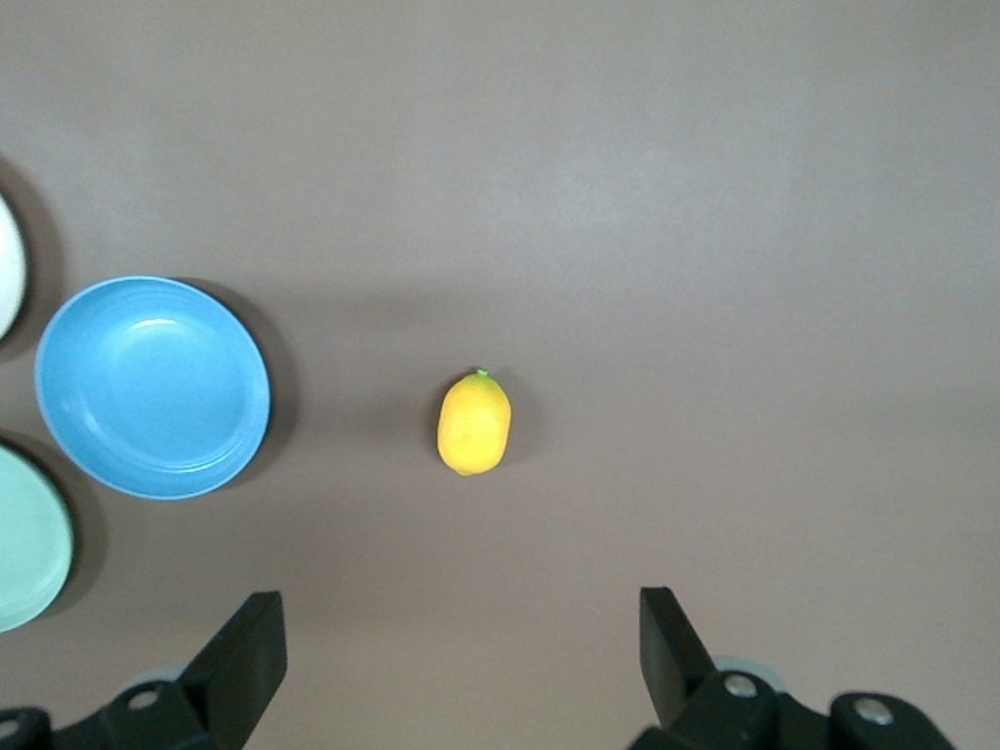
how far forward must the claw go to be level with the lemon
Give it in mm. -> 325
